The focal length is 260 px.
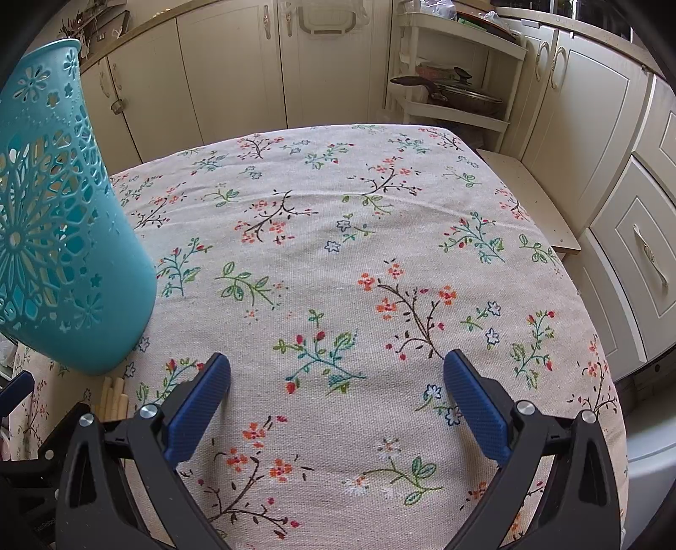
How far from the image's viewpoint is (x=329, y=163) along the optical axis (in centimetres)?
20.5

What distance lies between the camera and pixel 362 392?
10.7 cm

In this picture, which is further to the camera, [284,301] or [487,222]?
[487,222]

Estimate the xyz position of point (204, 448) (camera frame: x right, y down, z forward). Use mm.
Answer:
(-61, 74, 90)

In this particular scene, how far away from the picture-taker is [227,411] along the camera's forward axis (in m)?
0.101

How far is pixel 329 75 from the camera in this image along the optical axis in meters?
0.677

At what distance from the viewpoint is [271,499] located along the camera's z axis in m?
0.079

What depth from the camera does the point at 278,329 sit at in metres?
0.125

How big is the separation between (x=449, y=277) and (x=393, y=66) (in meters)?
0.892

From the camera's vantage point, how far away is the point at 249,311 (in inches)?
5.14

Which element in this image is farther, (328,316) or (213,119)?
(213,119)

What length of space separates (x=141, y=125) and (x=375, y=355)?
1.273 metres

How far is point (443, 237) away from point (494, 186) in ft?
0.316

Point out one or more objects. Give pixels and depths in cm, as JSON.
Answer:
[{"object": "corner shelf", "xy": [458, 112], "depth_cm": 56.4}]

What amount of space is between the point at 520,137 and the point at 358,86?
0.569m

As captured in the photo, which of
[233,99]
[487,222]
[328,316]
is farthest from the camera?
[233,99]

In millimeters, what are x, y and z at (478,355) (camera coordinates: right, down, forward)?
(70, 35, 113)

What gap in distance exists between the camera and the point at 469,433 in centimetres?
9.2
